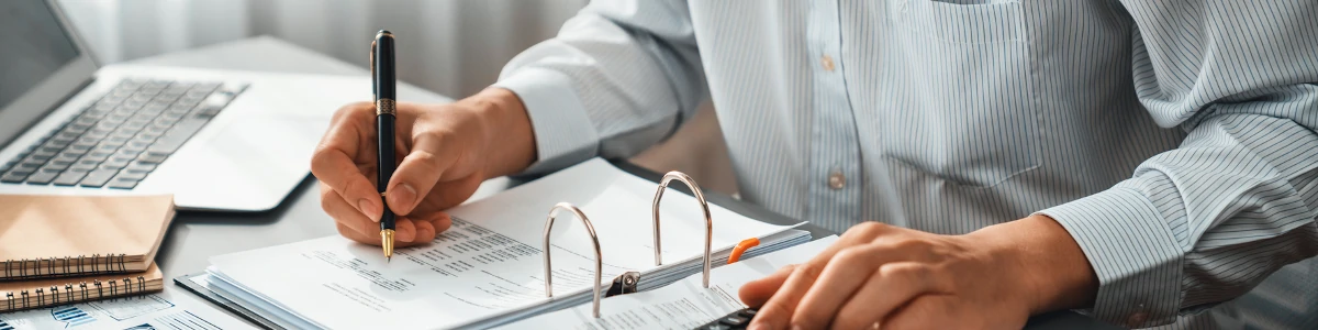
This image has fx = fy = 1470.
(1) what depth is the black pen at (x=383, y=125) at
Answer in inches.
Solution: 34.8 in
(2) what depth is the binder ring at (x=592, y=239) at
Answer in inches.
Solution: 27.9 in
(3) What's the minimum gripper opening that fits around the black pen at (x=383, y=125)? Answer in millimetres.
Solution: 10 mm
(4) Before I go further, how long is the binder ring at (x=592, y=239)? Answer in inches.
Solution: 2.4 in
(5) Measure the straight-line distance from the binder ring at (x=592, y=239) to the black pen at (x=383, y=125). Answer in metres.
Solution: 0.228 m
